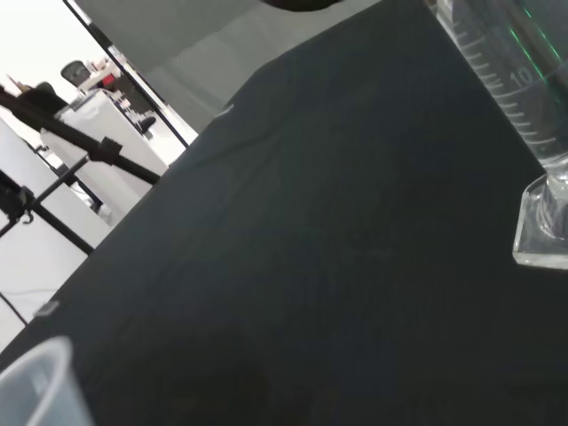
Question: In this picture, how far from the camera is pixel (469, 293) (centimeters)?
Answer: ~26.7 cm.

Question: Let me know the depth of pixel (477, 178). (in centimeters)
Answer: ~33.4 cm.

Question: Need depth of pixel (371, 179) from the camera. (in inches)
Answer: ~16.3 in.

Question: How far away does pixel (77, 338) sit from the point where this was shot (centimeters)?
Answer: ~51.3 cm.

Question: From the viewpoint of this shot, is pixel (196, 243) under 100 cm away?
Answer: Yes.

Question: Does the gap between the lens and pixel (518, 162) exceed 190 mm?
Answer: Yes.

